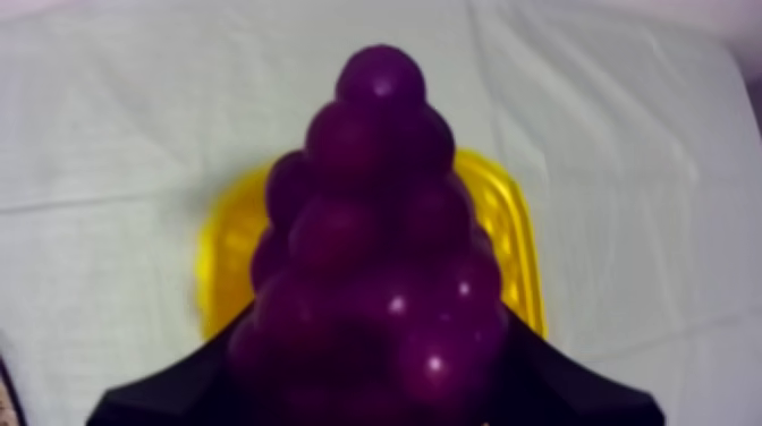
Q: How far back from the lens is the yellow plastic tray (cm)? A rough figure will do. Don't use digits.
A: Twenty centimetres
